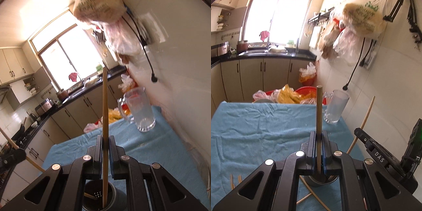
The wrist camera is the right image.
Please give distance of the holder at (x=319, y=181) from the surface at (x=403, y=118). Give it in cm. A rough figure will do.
Approximately 40 cm.
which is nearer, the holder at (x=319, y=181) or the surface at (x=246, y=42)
The holder at (x=319, y=181) is nearer.
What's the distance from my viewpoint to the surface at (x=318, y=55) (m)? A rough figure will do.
Around 1.21 m.
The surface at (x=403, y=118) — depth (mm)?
Roughly 299 mm from the viewpoint.
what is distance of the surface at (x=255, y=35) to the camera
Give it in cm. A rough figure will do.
The depth is 123 cm.
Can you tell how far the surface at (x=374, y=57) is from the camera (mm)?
Maybe 427 mm.
